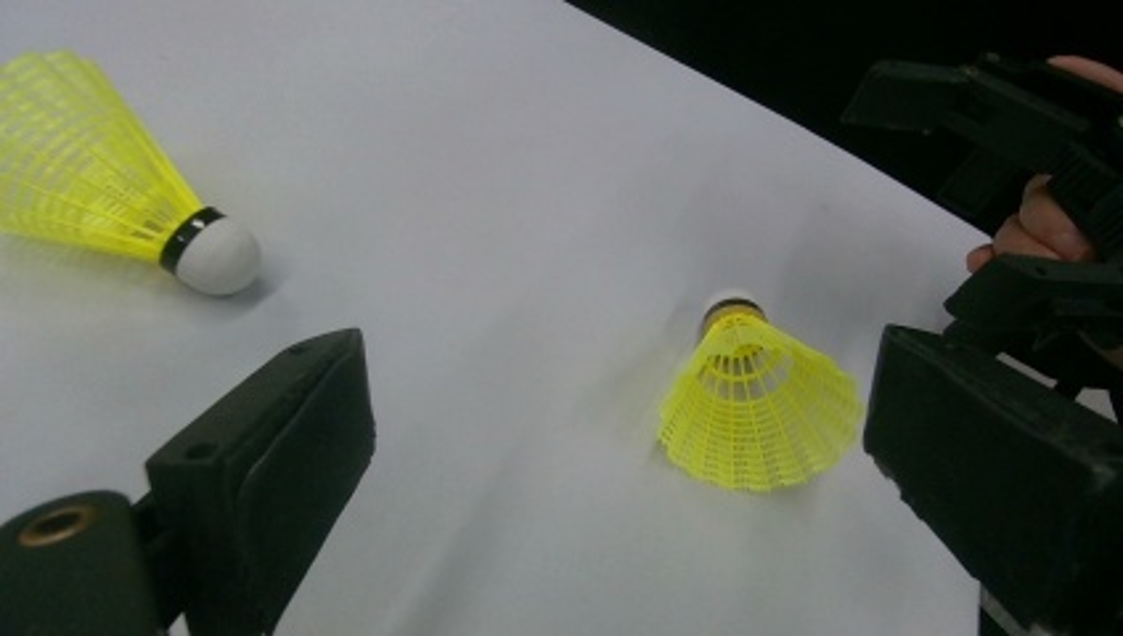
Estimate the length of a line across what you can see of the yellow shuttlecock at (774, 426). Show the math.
Real size ≈ 6.1 cm
Edge pixels: (689, 364), (828, 466)
Size in pixels = √((828 - 689)² + (466 - 364)²) = 172 px
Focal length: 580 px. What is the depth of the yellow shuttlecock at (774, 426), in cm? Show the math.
Depth = focal length × real size / size in pixels = 580 × 6.1 / 172 = 20.6 cm
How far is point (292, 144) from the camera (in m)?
0.26
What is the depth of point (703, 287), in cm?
27.7
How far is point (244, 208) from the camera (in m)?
0.23
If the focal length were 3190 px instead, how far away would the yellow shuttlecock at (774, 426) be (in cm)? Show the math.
Depth = focal length × real size / size in pixels = 3190 × 6.1 / 172 = 113.1 cm
